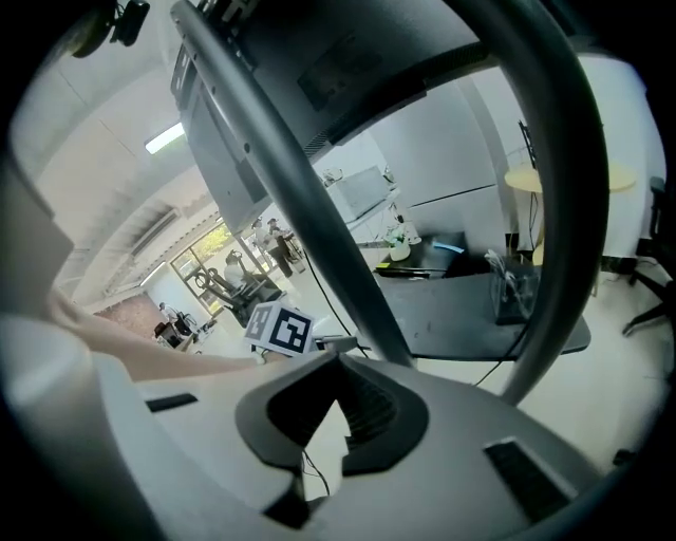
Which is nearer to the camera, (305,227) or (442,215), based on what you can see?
(305,227)

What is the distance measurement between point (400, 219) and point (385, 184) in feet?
2.75

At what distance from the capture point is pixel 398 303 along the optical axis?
398 millimetres

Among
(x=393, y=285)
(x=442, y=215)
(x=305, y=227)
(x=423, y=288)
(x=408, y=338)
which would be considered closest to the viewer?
(x=305, y=227)

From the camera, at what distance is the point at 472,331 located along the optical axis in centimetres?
23.0

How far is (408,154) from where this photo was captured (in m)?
0.72

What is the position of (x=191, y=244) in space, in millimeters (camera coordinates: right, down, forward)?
(-4379, -715, 3780)

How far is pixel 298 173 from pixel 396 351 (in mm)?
248

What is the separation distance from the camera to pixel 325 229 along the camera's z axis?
0.464 feet

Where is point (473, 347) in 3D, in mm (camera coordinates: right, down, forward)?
(231, 134, 206)

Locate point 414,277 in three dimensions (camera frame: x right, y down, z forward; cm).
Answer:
(36.4, 4.2, 71.2)

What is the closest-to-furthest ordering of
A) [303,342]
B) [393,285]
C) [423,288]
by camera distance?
1. [303,342]
2. [423,288]
3. [393,285]

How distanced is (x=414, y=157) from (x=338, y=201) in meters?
0.50

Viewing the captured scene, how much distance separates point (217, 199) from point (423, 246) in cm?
99.5

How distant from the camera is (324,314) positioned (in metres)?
1.76

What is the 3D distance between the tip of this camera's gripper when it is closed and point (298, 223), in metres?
0.10

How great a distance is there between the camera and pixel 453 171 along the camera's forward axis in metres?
0.64

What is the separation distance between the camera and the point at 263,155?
0.12 metres

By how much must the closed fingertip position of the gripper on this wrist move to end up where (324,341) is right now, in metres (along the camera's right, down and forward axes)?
(-0.015, 0.070, 0.146)

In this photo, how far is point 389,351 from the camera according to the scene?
0.672 ft

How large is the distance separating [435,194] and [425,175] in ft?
0.40

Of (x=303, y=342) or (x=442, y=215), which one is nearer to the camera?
(x=303, y=342)

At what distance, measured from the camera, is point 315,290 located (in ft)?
7.90

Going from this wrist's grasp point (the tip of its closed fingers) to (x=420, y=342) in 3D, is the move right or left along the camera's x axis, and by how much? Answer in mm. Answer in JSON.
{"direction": "right", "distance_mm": 168}

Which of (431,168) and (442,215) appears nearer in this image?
(431,168)

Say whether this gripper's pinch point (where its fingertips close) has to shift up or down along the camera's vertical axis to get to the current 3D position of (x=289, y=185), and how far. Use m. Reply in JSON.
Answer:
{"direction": "up", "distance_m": 0.125}

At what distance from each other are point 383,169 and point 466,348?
69.46 inches
